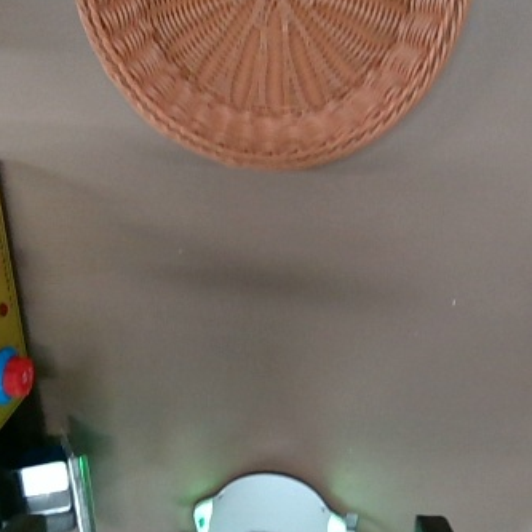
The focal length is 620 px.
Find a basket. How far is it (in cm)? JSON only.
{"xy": [269, 50], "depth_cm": 51.4}
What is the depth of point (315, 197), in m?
0.582
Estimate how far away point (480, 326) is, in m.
0.630
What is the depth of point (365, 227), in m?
0.591
